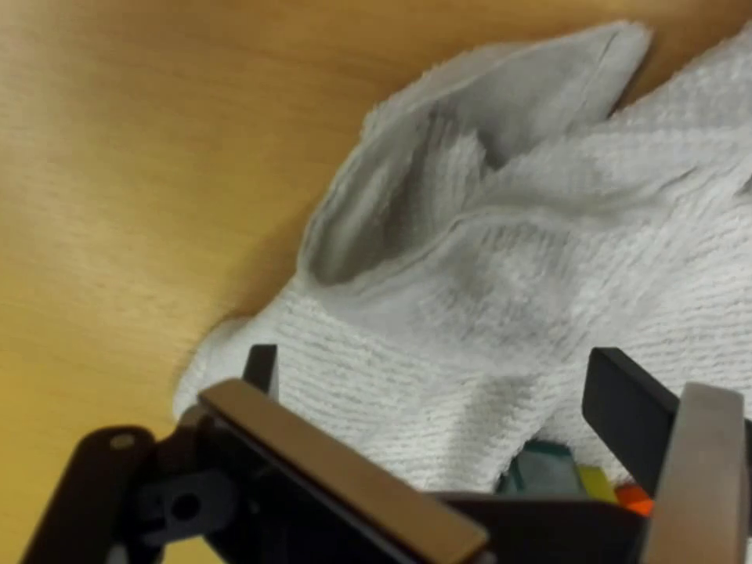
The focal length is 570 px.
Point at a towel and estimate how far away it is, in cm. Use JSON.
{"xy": [536, 229], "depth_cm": 18.5}
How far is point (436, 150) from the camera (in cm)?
19.9
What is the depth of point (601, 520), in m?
0.090
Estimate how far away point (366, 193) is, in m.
0.207
